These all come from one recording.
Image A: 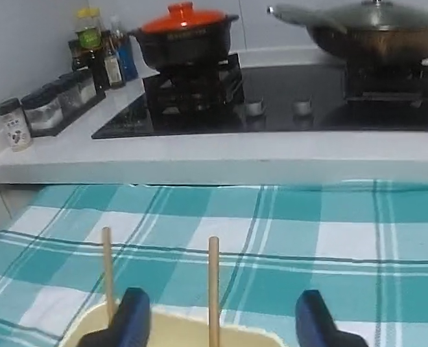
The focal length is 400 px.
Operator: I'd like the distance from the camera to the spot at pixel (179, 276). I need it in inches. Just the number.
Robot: 18.8
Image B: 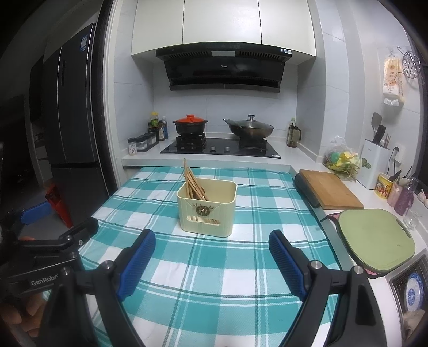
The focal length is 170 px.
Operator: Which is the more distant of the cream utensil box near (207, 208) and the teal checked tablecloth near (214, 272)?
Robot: cream utensil box
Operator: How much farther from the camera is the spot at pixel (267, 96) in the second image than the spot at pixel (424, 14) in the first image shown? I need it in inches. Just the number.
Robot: 19.9
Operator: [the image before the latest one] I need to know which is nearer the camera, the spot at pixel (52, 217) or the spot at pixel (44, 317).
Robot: spot at pixel (44, 317)
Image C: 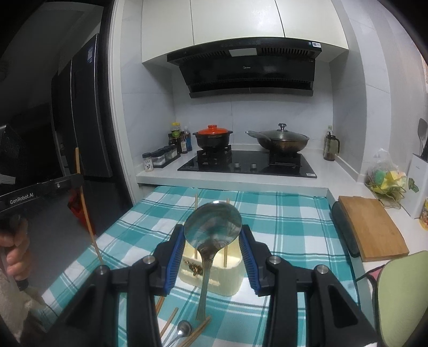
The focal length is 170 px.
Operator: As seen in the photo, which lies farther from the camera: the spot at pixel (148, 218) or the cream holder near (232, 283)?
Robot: spot at pixel (148, 218)
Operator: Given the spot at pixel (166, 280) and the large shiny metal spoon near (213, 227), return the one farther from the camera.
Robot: large shiny metal spoon near (213, 227)
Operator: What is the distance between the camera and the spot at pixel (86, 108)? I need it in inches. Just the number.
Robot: 30.3
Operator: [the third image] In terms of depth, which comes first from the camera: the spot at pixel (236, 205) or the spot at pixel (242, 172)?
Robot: spot at pixel (236, 205)
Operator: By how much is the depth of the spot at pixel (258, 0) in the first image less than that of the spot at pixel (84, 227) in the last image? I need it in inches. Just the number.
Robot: 18.8
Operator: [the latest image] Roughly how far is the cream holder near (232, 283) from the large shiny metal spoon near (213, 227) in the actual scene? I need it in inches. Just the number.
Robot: 10.1
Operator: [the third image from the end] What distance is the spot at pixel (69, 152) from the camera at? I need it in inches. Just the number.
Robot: 29.6
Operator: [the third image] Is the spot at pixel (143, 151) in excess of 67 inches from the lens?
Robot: no
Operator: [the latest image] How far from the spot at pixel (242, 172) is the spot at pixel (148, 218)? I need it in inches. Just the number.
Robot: 19.3
